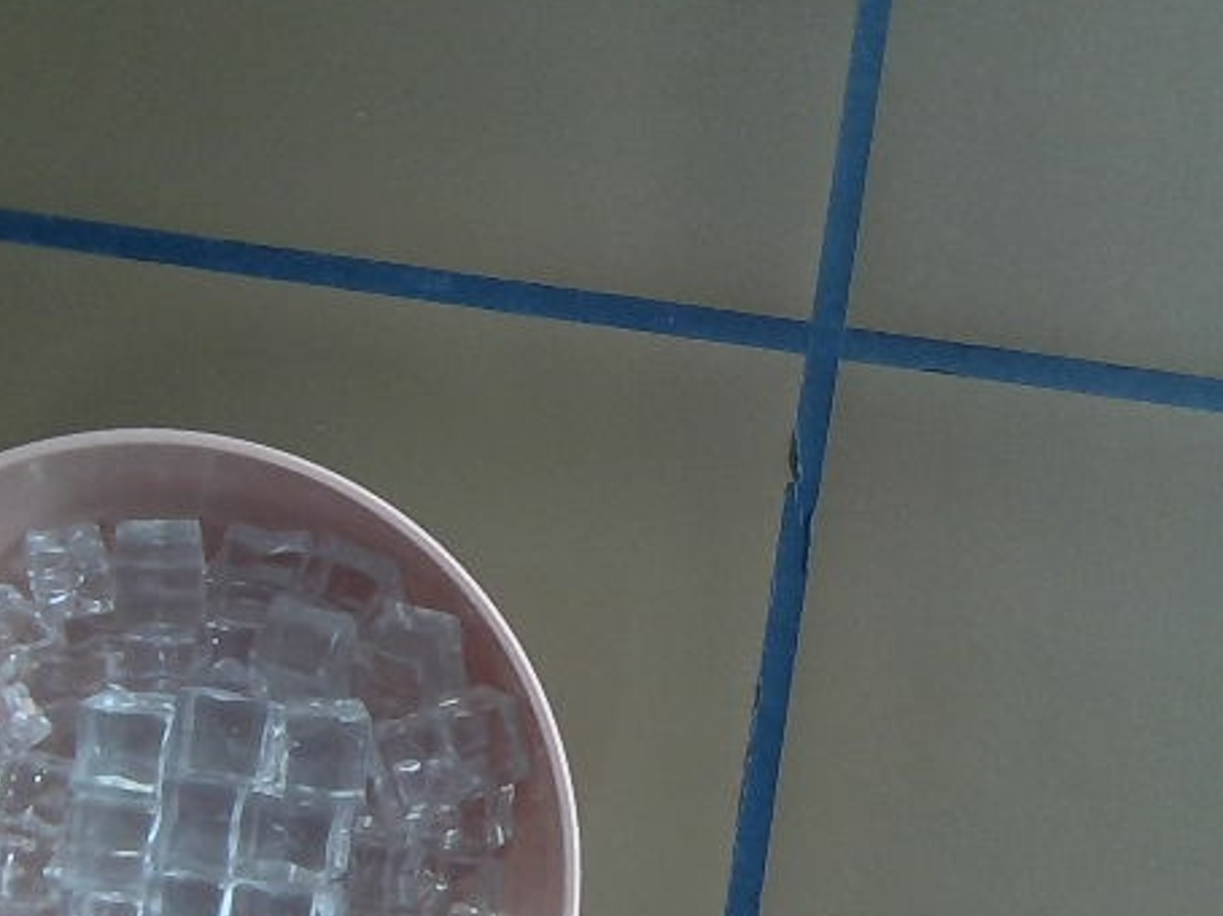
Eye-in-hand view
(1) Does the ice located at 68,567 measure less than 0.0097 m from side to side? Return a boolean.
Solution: false
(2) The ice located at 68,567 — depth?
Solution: 32.9 cm
